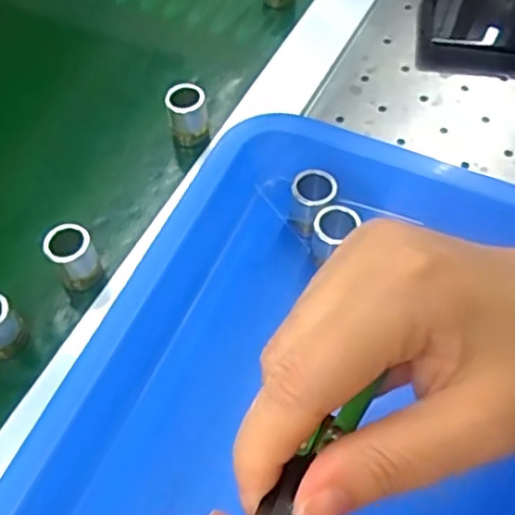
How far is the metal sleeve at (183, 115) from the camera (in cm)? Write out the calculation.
Edges: (180, 82), (195, 146)
Actual size ≈ 3.9 cm
Size in the image = sqrt((195 - 180)^2 + (146 - 82)^2) = 66 px
Focal length ≈ 650 px
Depth = focal length * actual size / size in the image = 650 * 3.9 / 66 = 38.4 cm
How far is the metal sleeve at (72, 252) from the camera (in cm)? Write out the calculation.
Edges: (54, 226), (94, 283)
Actual size ≈ 3.6 cm
Size in the image = sqrt((94 - 54)^2 + (283 - 226)^2) = 70 px
Depth = focal length * actual size / size in the image = 650 * 3.6 / 70 = 33.4 cm
